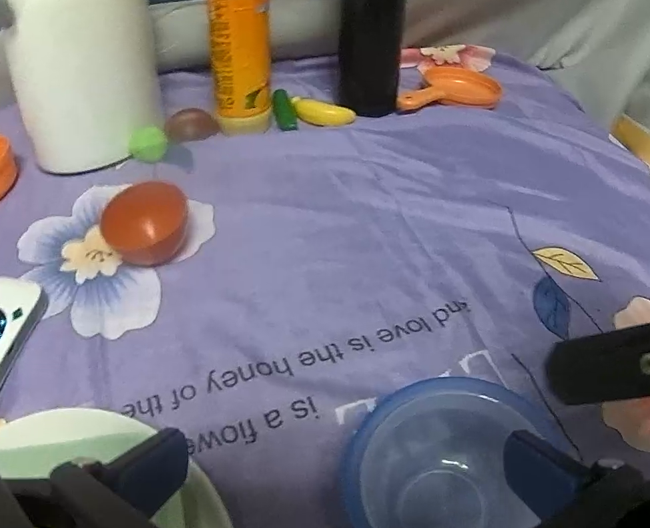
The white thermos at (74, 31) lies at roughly 344 mm from the camera.
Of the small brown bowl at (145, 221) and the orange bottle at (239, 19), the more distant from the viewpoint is the orange bottle.
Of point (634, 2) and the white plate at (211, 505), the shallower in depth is the white plate at (211, 505).
